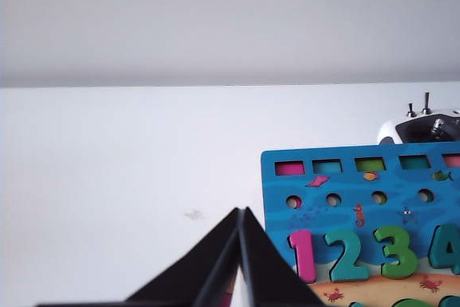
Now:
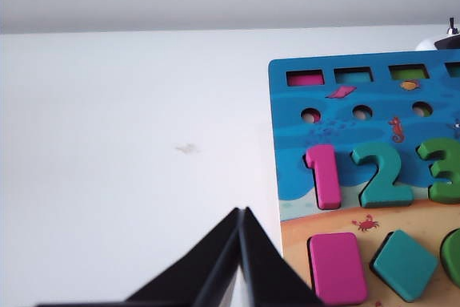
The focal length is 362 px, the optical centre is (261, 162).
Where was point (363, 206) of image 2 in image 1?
[332, 281]
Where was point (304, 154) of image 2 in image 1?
[288, 235]
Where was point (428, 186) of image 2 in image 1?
[381, 264]
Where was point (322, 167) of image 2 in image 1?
[301, 248]
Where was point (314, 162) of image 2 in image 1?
[296, 243]
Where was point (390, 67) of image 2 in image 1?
[355, 159]
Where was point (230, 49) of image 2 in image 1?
[227, 115]
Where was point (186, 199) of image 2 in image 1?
hidden
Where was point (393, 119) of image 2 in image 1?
[356, 206]
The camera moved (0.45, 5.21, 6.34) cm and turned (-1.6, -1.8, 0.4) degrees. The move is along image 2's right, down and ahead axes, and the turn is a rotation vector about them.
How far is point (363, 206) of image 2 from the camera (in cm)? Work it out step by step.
In image 1: (332, 281)
Lens distortion: small
Without the rotation = (332, 281) rotated by (1.6, 1.8, -0.4) degrees = (344, 270)
Parallax in y = 270 - 206 = 64 px
Pixels from centre = 270 - 162 = 108 px
Depth = (focal length * move down - pixels from centre * move ahead) / parallax = (362 * 5.21 - 108 * 6.34) / 64 = (1886.02 - 684.72) / 64 = 1201.3 / 64 = 18.8 cm
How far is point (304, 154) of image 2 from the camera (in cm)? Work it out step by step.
In image 1: (288, 235)
Lens distortion: small
Without the rotation = (288, 235) rotated by (1.6, 1.8, -0.4) degrees = (300, 224)
Parallax in y = 224 - 154 = 70 px
Pixels from centre = 224 - 162 = 62 px
Depth = (focal length * move down - pixels from centre * move ahead) / parallax = (362 * 5.21 - 62 * 6.34) / 70 = (1886.02 - 393.08) / 70 = 1492.94 / 70 = 21.3 cm
